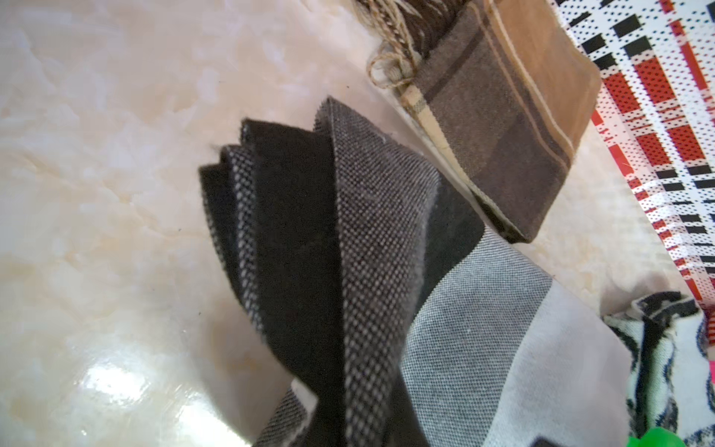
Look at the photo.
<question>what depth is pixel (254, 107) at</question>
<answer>~19.8 cm</answer>
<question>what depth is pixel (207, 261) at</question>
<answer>~18.0 cm</answer>
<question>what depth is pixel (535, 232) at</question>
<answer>~27.7 cm</answer>
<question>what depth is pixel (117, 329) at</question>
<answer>~15.9 cm</answer>
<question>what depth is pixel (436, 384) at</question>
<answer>~17.1 cm</answer>
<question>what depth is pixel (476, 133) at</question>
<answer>~25.5 cm</answer>
